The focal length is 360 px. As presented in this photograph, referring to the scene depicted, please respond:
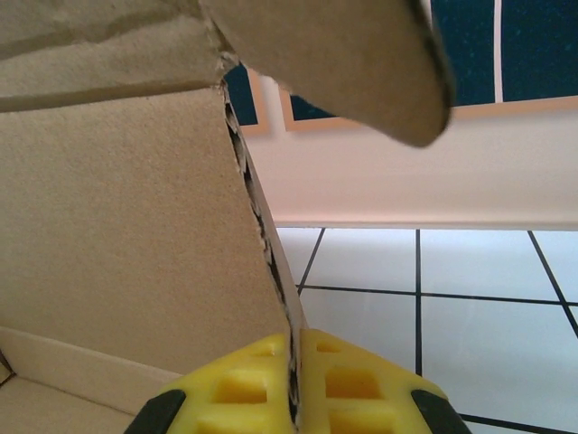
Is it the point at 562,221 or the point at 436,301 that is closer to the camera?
the point at 436,301

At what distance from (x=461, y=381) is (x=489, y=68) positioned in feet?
0.86

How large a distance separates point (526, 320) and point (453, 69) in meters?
0.22

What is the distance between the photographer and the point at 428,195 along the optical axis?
0.38 meters

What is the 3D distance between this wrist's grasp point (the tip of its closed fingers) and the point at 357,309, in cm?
20.3

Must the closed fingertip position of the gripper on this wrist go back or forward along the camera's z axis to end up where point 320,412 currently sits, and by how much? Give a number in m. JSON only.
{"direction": "back", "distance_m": 0.037}

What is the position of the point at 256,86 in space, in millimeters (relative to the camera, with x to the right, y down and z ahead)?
(-35, -145, 384)

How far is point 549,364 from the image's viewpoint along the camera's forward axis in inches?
8.60

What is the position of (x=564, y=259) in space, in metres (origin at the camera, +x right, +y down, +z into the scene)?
(0.230, 0.032, 0.294)

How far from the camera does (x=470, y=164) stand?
0.36 m

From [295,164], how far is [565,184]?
271 mm

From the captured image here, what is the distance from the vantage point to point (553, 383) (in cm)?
20.8

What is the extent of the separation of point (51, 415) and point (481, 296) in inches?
12.36

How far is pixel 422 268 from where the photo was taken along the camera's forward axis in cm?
31.6

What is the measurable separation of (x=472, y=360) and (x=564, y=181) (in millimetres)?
222

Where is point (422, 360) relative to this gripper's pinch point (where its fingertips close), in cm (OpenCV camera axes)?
(8.7, 5.9, 14.4)

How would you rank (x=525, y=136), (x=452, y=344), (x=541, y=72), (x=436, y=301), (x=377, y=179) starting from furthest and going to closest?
(x=377, y=179), (x=525, y=136), (x=541, y=72), (x=436, y=301), (x=452, y=344)

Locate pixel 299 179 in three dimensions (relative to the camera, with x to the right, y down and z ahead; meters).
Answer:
(0.013, -0.049, 0.424)

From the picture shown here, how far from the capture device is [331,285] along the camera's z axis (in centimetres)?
31.7

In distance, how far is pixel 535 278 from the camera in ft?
0.93

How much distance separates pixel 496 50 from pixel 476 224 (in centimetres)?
16.2

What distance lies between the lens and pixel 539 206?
35.2cm

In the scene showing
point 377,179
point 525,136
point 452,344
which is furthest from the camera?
point 377,179

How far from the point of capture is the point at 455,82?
0.33m

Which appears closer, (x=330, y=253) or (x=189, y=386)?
(x=189, y=386)

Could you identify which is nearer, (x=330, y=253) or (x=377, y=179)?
(x=330, y=253)

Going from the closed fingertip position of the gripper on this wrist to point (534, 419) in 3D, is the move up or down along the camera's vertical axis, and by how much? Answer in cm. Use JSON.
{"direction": "down", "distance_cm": 7.4}
